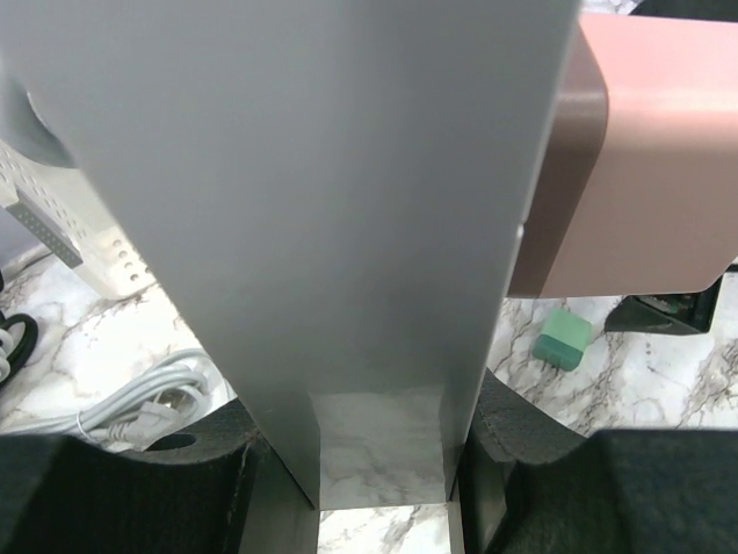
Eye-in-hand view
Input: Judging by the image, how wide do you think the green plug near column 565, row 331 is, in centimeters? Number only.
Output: 4.1
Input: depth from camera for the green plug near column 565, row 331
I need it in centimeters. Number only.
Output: 45.6
